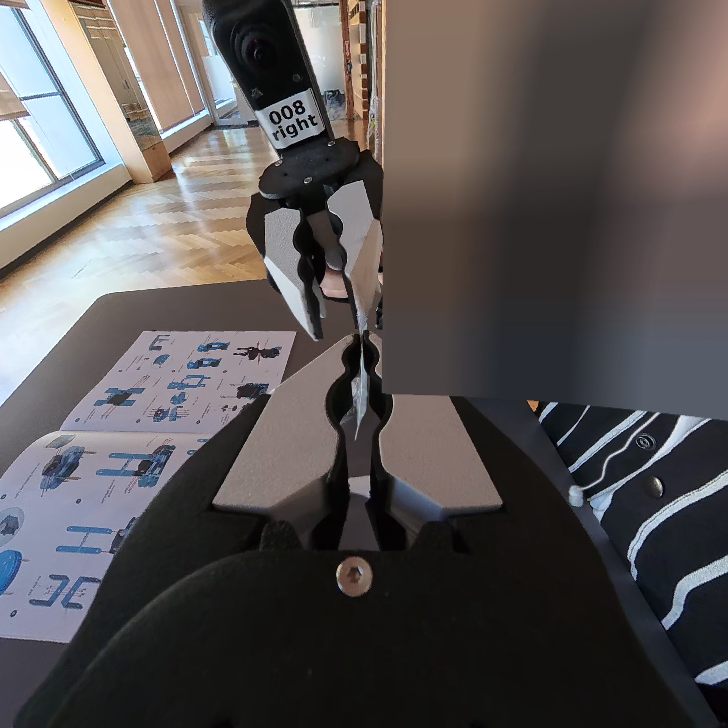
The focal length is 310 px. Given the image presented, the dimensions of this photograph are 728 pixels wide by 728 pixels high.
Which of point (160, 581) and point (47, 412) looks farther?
point (47, 412)

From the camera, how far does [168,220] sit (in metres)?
3.876

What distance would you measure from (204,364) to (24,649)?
1.106ft

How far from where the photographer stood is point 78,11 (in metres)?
3.871

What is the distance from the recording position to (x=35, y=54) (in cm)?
388.7

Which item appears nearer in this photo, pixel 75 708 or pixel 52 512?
pixel 75 708

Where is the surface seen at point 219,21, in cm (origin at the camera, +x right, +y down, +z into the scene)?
(-7.1, -16.8, 15.0)

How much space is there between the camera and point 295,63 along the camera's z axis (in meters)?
0.175

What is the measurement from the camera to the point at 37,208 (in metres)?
3.400

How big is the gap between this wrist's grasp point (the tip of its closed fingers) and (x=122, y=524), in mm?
355

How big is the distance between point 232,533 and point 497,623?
0.048 meters

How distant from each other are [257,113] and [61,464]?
0.437 meters

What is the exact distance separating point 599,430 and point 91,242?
482.7 cm

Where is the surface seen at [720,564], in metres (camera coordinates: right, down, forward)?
(0.246, 0.138, 0.211)

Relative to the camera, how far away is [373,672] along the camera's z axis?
0.134 ft

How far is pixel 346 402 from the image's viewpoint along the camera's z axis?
4.27 inches

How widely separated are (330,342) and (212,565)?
0.472m

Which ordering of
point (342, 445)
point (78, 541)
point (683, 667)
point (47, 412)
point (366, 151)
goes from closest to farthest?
point (342, 445) → point (366, 151) → point (683, 667) → point (78, 541) → point (47, 412)

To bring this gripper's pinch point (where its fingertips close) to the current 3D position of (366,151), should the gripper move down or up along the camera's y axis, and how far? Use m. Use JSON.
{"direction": "up", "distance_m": 0.129}

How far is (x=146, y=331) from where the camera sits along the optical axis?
56.4cm

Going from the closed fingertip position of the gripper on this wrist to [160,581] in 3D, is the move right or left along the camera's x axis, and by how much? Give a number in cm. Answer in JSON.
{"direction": "left", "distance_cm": 3.5}

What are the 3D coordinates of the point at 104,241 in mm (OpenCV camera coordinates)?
(-2965, -1401, 3489)

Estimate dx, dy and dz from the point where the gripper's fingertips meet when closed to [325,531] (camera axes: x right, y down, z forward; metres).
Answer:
(-0.039, 0.186, 0.161)

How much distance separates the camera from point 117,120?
4.515 meters

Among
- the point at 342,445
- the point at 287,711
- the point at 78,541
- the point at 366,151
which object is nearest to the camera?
the point at 287,711

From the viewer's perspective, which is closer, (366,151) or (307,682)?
(307,682)

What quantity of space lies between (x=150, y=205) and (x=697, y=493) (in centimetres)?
574.5
